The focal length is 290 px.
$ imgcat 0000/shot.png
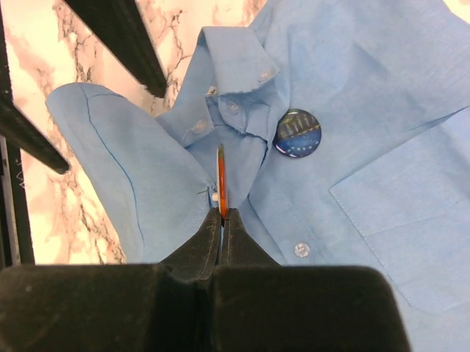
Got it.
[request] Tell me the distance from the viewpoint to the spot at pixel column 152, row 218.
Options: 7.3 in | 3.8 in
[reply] 7.3 in
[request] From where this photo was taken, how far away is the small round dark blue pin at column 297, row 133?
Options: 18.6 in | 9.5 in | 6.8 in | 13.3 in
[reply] 9.5 in
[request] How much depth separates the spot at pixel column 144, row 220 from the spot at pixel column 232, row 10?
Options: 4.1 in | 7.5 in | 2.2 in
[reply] 4.1 in
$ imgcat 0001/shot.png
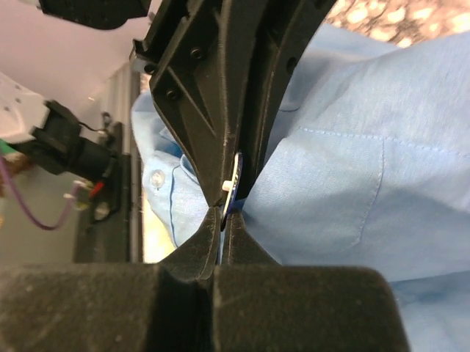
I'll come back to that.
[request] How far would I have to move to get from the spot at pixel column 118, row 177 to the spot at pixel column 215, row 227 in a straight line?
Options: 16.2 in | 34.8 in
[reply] 16.2 in
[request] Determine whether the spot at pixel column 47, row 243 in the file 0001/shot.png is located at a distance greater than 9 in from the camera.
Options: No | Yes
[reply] Yes
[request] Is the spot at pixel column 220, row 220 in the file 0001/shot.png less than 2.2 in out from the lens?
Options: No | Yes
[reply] No
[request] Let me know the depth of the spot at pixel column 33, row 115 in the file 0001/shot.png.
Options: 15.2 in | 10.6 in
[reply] 15.2 in
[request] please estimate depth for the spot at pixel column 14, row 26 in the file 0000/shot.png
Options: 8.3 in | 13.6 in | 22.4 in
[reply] 13.6 in
